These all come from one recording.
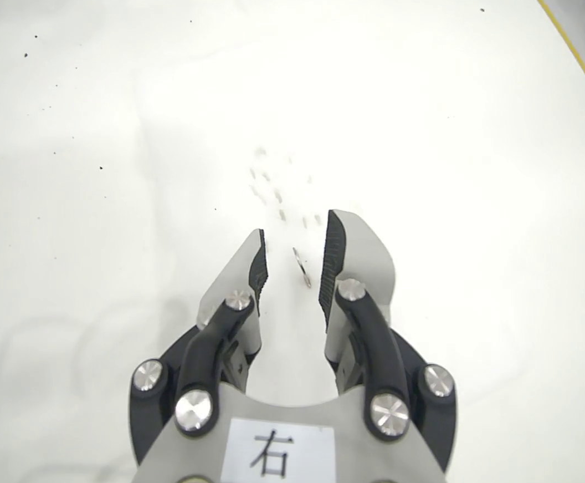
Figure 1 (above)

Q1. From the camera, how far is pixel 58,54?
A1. 19.4 centimetres

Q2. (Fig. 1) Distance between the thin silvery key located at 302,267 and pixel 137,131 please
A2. 15.7 centimetres

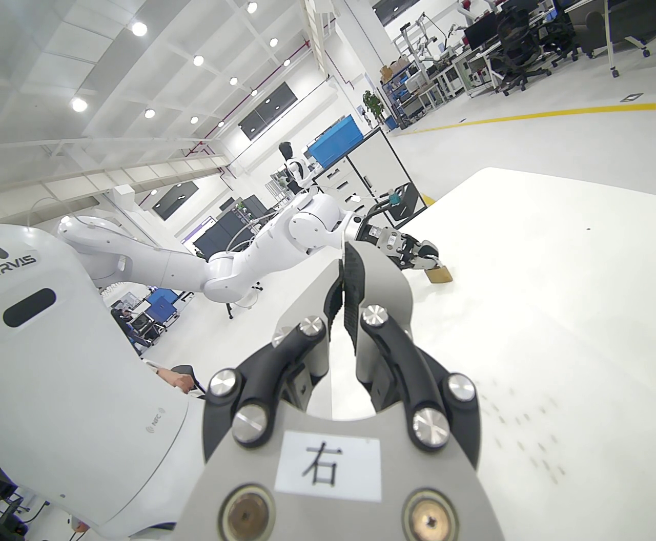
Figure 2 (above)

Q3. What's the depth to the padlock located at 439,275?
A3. 47.0 centimetres

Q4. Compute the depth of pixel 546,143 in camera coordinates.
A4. 198.4 centimetres

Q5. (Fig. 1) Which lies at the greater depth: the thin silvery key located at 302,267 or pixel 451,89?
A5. pixel 451,89

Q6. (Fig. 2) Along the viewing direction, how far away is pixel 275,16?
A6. 442.3 centimetres

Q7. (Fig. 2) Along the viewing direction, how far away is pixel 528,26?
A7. 296.5 centimetres

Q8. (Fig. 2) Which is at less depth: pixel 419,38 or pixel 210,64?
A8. pixel 210,64

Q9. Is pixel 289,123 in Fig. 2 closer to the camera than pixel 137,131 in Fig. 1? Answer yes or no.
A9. no

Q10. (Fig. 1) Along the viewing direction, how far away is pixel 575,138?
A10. 23.0 centimetres

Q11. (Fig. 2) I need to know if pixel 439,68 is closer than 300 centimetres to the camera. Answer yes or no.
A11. no

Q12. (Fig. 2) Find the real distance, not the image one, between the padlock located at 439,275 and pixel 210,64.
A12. 599.0 centimetres

